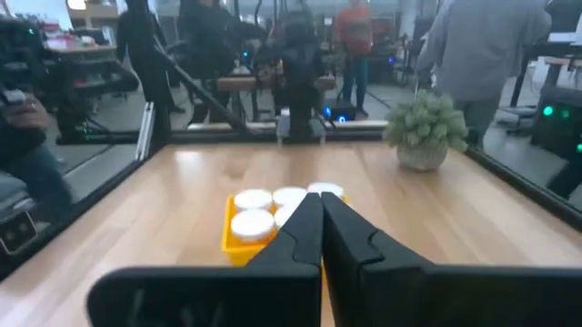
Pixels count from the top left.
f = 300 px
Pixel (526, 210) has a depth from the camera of 43.0 centimeters.
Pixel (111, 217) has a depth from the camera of 43.4 centimeters.
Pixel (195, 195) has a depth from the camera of 49.1 centimeters.
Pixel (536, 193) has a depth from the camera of 44.7 centimeters.
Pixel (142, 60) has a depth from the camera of 65.8 centimeters.
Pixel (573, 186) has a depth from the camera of 226.7 centimeters.
